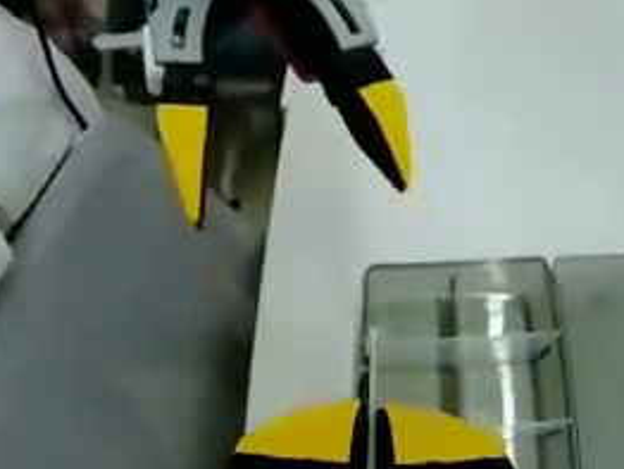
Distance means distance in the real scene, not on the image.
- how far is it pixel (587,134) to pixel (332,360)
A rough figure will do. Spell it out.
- two hundred eighty-six millimetres
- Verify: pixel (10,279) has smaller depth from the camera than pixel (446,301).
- yes
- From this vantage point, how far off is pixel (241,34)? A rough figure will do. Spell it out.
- nine hundred fifty-nine millimetres
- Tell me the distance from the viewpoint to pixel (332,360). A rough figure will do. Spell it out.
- three hundred twenty-seven millimetres
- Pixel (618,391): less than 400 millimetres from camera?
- yes
